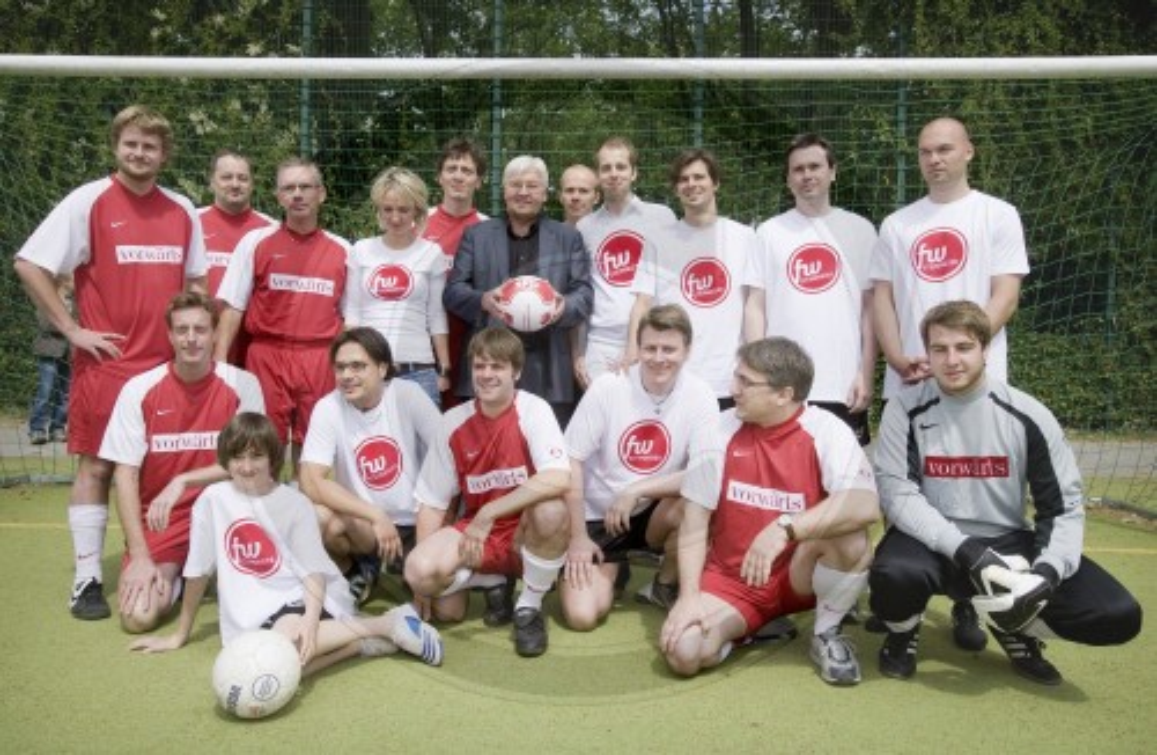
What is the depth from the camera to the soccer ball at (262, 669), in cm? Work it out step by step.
Edge pixels: (259, 629), (259, 720)
Real span parallel to the image plane ≈ 22.8 cm
Span in the image = 720 - 629 = 91 px
Focal length ≈ 1060 px
Distance from the camera = focal length × real span / span in the image = 1060 × 22.8 / 91 = 265.6 cm
